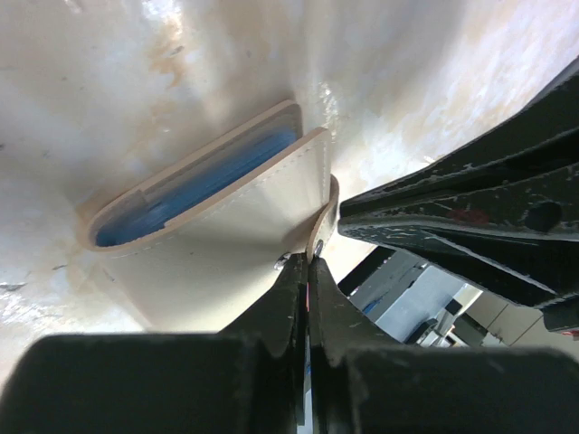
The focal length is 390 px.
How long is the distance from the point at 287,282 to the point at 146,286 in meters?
0.041

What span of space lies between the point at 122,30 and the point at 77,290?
76mm

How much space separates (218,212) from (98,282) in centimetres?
4.5

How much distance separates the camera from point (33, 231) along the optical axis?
9.8 centimetres

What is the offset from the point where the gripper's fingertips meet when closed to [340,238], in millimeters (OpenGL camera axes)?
(23, 7, -80)

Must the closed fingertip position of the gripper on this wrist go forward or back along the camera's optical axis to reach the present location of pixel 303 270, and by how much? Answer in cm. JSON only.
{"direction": "back", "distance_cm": 2.5}

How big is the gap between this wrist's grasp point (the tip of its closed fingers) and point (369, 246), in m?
0.135

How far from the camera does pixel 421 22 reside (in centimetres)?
15.4

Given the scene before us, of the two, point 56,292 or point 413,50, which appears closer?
point 56,292

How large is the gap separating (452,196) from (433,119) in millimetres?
119

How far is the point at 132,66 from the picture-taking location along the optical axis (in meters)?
0.090

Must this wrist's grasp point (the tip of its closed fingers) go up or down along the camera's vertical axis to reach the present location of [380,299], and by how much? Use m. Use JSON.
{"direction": "down", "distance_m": 0.060}

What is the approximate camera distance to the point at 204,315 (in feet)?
0.472

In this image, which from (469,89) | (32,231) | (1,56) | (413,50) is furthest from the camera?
(469,89)

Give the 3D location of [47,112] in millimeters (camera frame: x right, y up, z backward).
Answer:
(-51, 22, -83)

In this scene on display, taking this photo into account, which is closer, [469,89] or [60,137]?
[60,137]

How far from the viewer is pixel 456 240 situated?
13.0 centimetres

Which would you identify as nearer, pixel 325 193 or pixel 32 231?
pixel 32 231

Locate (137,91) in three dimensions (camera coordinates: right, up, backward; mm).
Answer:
(-36, 30, -94)

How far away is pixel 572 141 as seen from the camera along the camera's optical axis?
94 millimetres

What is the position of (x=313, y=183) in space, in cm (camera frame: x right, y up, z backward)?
(0.8, 1.1, -13.3)

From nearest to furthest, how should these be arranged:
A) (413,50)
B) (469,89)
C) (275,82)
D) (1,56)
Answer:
(1,56) → (275,82) → (413,50) → (469,89)

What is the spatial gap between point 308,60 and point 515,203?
75mm

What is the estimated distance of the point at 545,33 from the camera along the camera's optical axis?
0.261 m

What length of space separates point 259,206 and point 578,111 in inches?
3.47

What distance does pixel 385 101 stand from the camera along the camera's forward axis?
0.172 meters

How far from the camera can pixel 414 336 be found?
67.6 centimetres
